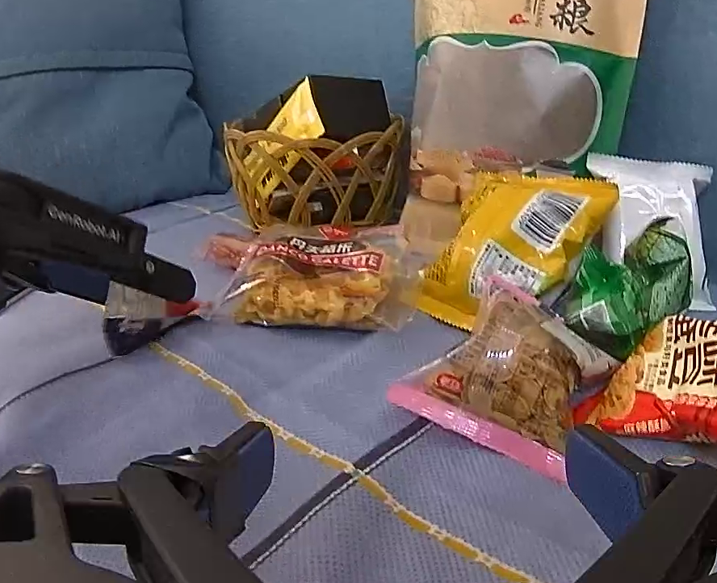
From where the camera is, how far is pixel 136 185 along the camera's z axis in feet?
1.80

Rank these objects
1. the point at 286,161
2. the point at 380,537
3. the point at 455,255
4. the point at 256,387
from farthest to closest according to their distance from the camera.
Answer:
the point at 286,161, the point at 455,255, the point at 256,387, the point at 380,537

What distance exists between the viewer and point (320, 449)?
0.24 meters

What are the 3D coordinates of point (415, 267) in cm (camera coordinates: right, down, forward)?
(3.1, -1.3, 33.2)

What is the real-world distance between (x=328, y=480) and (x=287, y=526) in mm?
28

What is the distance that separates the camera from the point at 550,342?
237mm

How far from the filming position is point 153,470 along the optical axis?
0.295 ft

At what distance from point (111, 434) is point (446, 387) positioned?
0.480 feet

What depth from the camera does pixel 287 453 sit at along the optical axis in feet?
0.78

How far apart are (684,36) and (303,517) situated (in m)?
0.35

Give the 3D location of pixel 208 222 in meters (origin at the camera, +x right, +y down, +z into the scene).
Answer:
(-0.128, -0.058, 0.501)

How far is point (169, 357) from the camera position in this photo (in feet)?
1.00

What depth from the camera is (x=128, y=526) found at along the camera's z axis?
81mm

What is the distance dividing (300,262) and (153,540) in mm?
268

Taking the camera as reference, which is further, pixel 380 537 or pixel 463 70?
pixel 463 70

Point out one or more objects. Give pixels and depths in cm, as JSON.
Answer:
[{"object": "pink-edged snack pack", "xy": [509, 381], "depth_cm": 22.6}, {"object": "tall grain pouch", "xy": [533, 10], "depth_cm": 33.2}]

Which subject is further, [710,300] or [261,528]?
[710,300]

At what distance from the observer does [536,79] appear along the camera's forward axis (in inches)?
13.34
